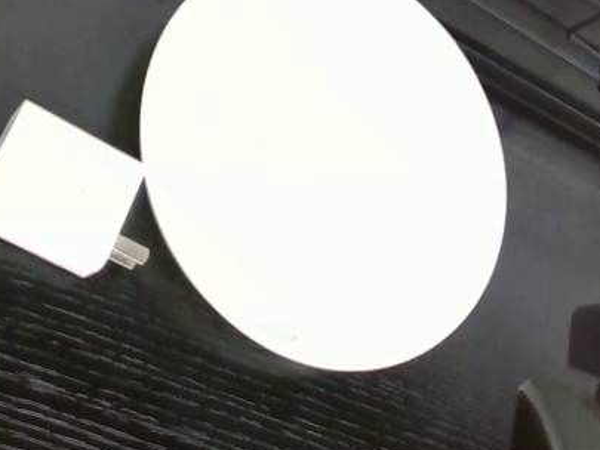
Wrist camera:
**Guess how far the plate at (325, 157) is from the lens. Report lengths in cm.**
About 42.5cm

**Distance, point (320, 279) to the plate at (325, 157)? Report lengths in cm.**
About 5.9cm

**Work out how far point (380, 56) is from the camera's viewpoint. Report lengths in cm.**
About 45.2cm

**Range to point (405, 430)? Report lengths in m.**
About 0.416m

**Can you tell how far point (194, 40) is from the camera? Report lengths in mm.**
About 392mm

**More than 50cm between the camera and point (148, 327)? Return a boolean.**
False

